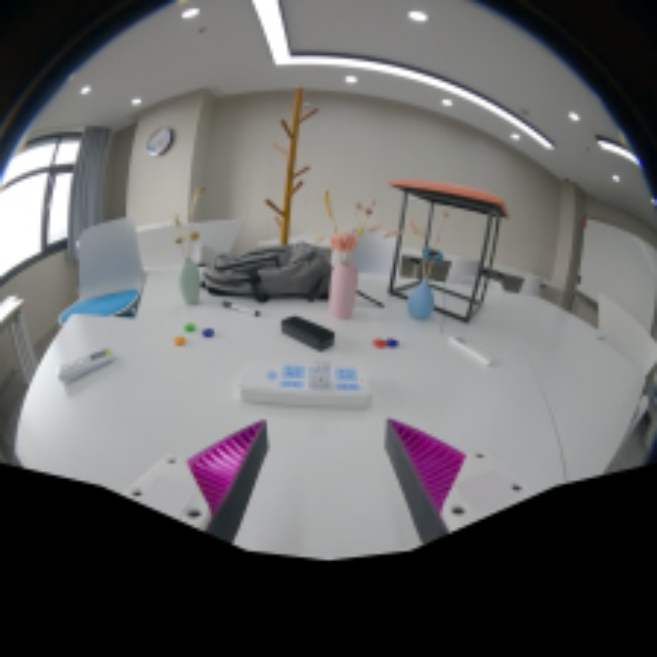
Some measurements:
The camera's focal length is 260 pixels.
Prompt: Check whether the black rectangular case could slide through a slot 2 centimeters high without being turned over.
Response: Nope.

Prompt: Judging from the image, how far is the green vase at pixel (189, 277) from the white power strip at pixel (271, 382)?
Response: 52.0 centimeters.

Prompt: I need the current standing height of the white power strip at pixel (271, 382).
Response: 3.6 centimeters.

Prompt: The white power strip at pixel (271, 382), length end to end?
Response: 20.6 centimeters.

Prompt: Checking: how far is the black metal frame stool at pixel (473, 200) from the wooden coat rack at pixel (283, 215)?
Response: 97.9 centimeters.

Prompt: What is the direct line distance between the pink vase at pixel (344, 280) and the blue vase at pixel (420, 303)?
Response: 25.9 centimeters.

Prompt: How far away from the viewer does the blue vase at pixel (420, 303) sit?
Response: 76.7 centimeters.

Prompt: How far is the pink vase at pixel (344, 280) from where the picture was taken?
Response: 70.1 centimeters.

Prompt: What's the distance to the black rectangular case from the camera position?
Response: 58.7 centimeters.

